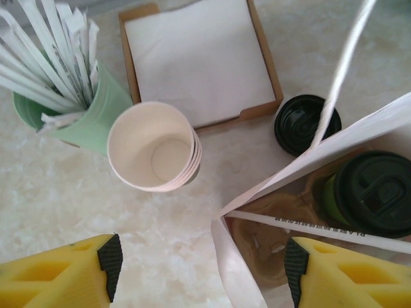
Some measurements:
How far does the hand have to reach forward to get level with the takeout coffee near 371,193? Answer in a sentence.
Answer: The approach-axis offset between the TCP and the takeout coffee near 371,193 is 0.136 meters.
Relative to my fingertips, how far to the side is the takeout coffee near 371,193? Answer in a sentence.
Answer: To be in line with the takeout coffee near 371,193, the fingertips should slide 0.165 meters right.
